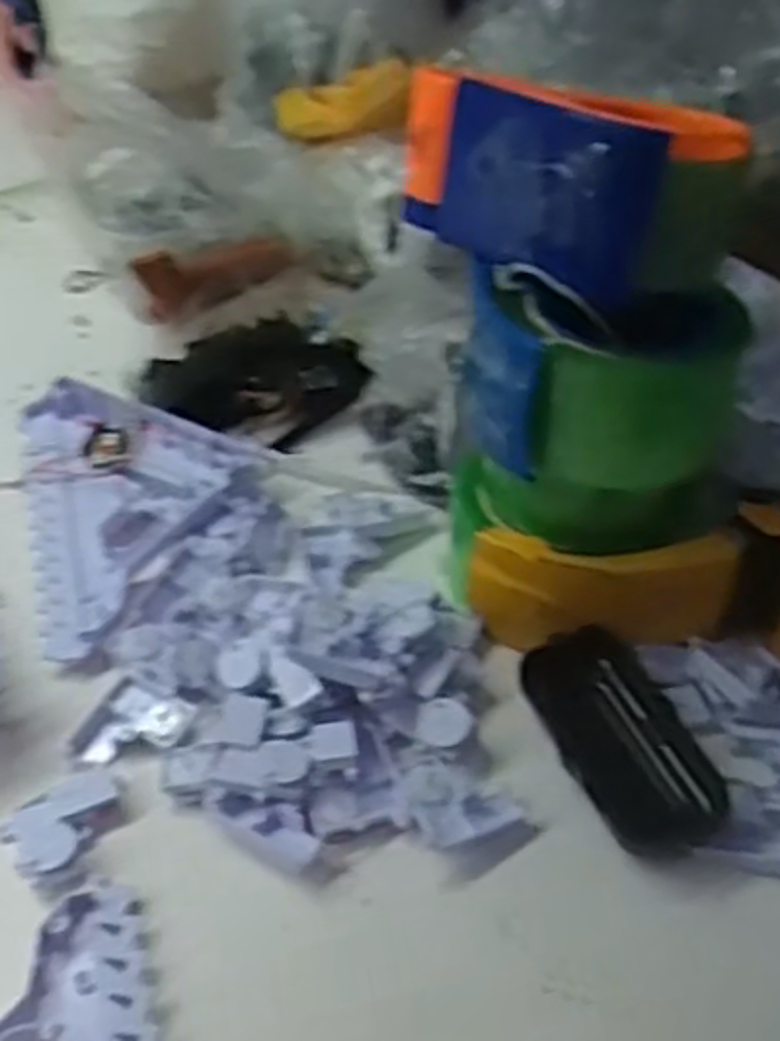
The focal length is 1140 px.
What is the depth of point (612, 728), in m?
0.499
